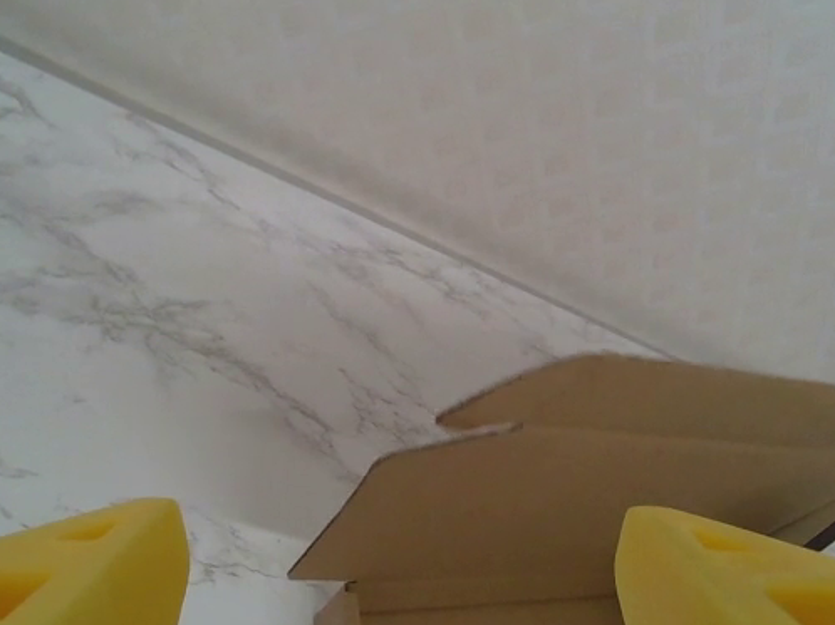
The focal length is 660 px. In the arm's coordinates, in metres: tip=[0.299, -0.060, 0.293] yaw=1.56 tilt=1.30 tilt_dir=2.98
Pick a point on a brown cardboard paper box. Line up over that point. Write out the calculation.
Brown cardboard paper box: at (473, 624)
Where the gripper would land: below the picture
Offset right in the picture ≈ 0.197 m
Offset up in the picture ≈ 0.104 m
Picture right, in the arm's axes = (cos(yaw), sin(yaw)) = (cos(1.56), sin(1.56)) = (0.011, 1.000)
Picture up, in the arm's axes = (-sin(yaw), cos(yaw)) = (-1.000, 0.011)
Move = offset right × picture right + offset up × picture up = 0.197 × (0.011, 1.000) + 0.104 × (-1.000, 0.011) = (-0.102, 0.198) m
Goal = tip + move = (0.299, -0.060) + (-0.102, 0.198) = (0.197, 0.138) m
Distance to move = √((-0.102)² + 0.198²) = 0.223 m
Lined up before moving (within 0.02 m)? 0.223 ≥ 0.02, so no
